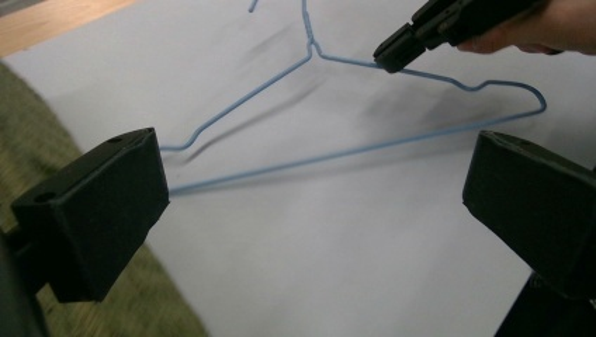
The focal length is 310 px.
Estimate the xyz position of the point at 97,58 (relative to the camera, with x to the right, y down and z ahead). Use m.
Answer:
(-0.216, -0.119, 0.327)

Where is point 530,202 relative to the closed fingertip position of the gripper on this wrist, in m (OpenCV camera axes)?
(0.049, 0.013, -0.038)

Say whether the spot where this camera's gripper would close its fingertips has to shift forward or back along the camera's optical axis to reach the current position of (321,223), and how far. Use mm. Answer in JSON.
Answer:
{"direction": "forward", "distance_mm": 150}

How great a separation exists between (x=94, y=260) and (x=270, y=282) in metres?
0.18

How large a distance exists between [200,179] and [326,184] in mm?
112

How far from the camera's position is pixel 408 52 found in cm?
27.1

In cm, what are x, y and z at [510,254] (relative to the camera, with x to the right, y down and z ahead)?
(18.2, 7.4, 25.8)

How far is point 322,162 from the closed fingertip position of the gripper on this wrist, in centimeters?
18.0

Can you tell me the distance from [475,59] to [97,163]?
1.399 ft

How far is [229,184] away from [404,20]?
1.044 feet

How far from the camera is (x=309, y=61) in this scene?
34.9cm

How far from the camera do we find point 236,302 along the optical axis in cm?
22.3

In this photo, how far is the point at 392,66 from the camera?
285 mm

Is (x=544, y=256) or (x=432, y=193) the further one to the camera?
(x=432, y=193)

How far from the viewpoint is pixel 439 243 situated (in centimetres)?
25.8

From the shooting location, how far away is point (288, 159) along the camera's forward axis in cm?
28.5

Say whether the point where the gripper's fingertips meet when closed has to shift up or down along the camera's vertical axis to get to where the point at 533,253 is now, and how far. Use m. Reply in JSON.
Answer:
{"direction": "down", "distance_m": 0.024}

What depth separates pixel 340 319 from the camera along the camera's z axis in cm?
22.4

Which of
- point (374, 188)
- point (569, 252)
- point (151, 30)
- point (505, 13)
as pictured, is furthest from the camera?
point (151, 30)

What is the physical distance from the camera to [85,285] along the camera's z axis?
6.1 centimetres

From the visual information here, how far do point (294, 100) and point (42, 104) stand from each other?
24.4 cm

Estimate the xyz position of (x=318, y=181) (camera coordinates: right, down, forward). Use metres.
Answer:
(0.018, 0.012, 0.276)

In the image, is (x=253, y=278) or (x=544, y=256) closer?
(x=544, y=256)

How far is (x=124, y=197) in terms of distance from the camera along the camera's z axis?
0.07 m

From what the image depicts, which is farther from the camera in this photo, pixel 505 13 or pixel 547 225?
pixel 505 13

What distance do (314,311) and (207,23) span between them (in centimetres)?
33.8

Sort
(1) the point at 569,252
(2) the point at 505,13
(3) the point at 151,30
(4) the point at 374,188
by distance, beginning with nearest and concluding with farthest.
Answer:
(1) the point at 569,252 → (2) the point at 505,13 → (4) the point at 374,188 → (3) the point at 151,30
